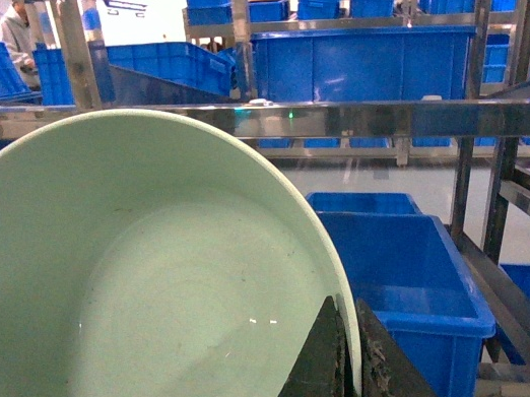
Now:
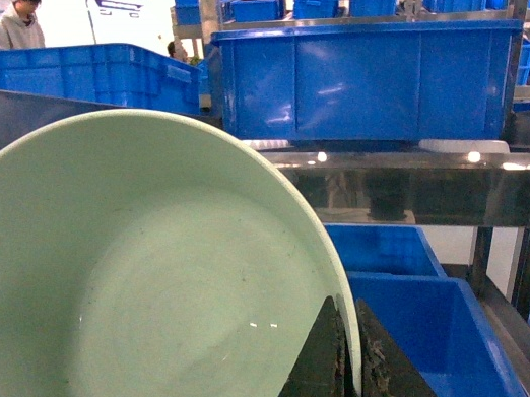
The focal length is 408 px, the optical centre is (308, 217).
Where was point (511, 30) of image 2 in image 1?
[468, 33]
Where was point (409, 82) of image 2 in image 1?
[395, 72]
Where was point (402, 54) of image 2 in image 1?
[390, 51]
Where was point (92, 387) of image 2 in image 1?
moved
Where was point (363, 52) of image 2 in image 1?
[362, 49]
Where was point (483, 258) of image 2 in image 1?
[460, 218]
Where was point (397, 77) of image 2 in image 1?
[387, 68]
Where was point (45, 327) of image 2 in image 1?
moved
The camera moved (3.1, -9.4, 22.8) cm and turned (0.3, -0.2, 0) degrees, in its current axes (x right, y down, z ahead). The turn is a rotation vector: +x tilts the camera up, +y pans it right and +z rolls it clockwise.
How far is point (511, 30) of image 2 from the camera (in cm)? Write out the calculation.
Same point in image 1: (468, 33)
Lens distortion: small
Without the rotation = (468, 33) rotated by (-0.3, 0.2, 0) degrees = (469, 35)
Disparity in x = 469 - 511 = -42 px
Pixels from centre = 469 - 308 = 161 px
Depth = (focal length * move right - pixels from centre * move ahead) / disparity = (408 * 3.1 - 161 * 22.8) / (-42) = (1264.8 - 3670.8) / (-42) = -2406 / (-42) = 57.3 cm
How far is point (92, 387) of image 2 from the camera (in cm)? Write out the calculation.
Same point in image 1: it moved, so can't triangulate
Depth: about 13.1 cm
